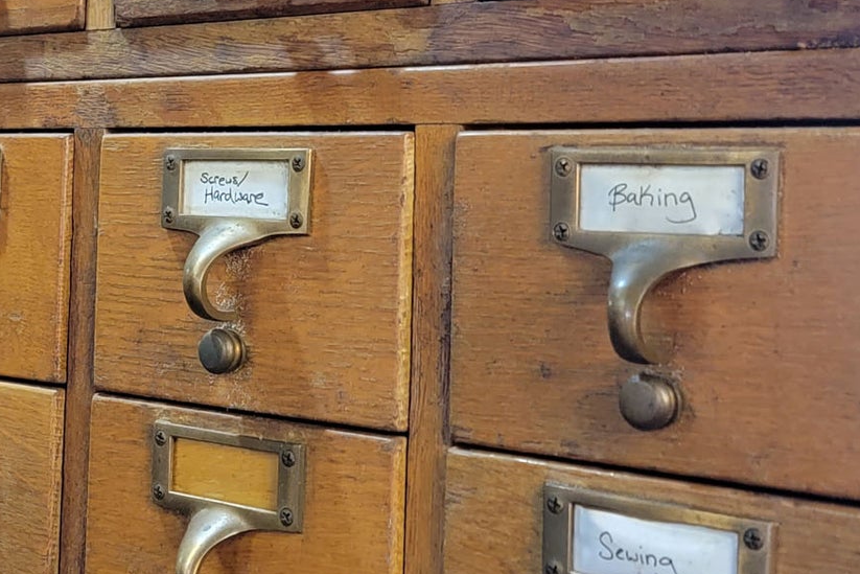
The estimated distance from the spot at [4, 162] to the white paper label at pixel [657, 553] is 354 millimetres.
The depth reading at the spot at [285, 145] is 797 millimetres.
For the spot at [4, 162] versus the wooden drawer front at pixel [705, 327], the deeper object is the spot at [4, 162].
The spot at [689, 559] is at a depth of 678 millimetres.
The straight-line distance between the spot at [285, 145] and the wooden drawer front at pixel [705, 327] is 189 millimetres.
